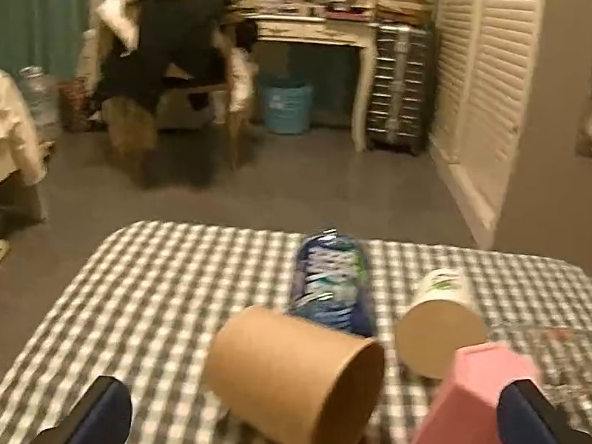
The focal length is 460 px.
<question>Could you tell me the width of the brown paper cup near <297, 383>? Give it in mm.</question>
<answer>Approximately 73 mm</answer>
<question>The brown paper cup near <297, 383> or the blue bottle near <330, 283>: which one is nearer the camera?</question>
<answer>The brown paper cup</answer>
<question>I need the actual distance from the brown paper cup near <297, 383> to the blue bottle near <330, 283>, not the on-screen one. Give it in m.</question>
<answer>Approximately 0.113 m</answer>
